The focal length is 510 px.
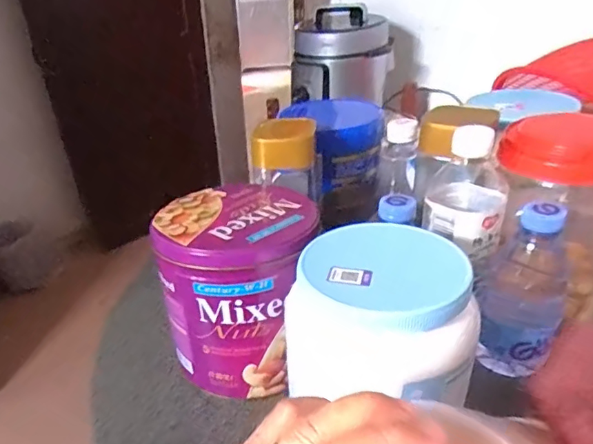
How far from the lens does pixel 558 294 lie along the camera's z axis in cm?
44.9

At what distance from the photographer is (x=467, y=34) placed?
1420mm

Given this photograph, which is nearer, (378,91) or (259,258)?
(259,258)

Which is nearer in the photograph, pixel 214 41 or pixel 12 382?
pixel 12 382

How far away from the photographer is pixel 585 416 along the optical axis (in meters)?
0.246

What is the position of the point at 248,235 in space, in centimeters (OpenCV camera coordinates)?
(-4.1, 1.2, 41.9)

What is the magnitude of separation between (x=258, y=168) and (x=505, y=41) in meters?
1.114

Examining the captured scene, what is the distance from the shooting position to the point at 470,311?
361 mm

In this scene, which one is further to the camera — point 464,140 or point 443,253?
point 464,140

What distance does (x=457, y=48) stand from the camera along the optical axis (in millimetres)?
1437

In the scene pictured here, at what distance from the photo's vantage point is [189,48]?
7.108ft

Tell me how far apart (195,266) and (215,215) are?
67 mm

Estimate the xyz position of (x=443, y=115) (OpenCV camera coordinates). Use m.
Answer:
(0.135, -0.097, 0.514)

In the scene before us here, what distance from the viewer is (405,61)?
1492mm

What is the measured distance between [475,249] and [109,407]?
0.371 m

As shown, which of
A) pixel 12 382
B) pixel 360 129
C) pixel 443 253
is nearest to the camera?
pixel 443 253

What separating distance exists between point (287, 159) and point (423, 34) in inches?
41.96

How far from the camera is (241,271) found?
408mm

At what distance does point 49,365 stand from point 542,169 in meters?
1.612

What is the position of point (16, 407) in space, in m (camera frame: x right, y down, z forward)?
(-0.920, 0.608, 1.512)

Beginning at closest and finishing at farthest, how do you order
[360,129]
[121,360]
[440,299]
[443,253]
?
1. [440,299]
2. [443,253]
3. [121,360]
4. [360,129]

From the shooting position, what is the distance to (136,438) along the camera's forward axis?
424 mm

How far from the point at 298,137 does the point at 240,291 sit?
0.187 meters
